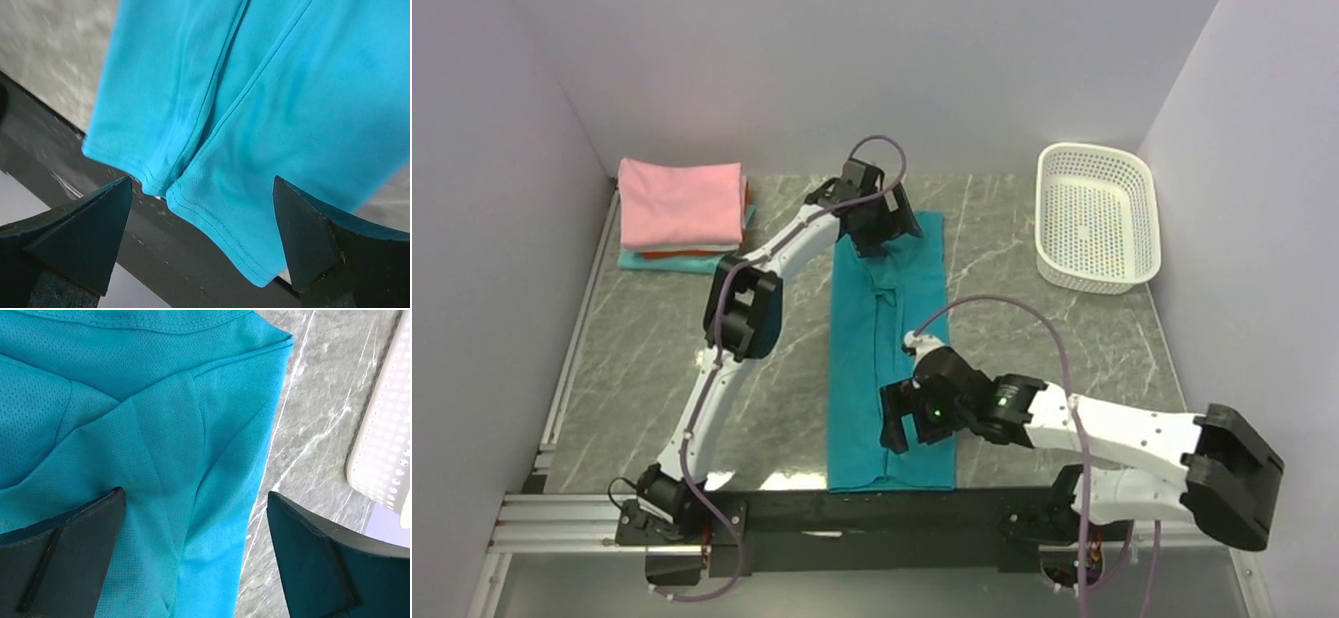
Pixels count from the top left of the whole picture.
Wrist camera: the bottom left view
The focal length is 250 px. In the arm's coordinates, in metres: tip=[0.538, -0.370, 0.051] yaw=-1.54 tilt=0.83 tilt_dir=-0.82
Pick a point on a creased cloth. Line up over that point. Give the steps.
Creased cloth: pixel (160, 406)
Going straight down, the gripper lands at: (177, 484)
Gap right in the picture ≈ -0.007 m
Gap up in the picture ≈ 0.050 m
Picture right, in the arm's axes = (cos(yaw), sin(yaw)) = (cos(-1.54), sin(-1.54)) = (0.031, -1.000)
Picture up, in the arm's axes = (-sin(yaw), cos(yaw)) = (1.000, 0.031)
Move = gap right × picture right + gap up × picture up = -0.007 × (0.031, -1.000) + 0.050 × (1.000, 0.031) = (0.050, 0.009) m
New position = tip + move = (0.538, -0.370) + (0.050, 0.009) = (0.588, -0.361) m
Length of the move = √(0.050² + 0.009²) = 0.051 m
Lined up already (within 0.02 m)? 0.051 ≥ 0.02, so no
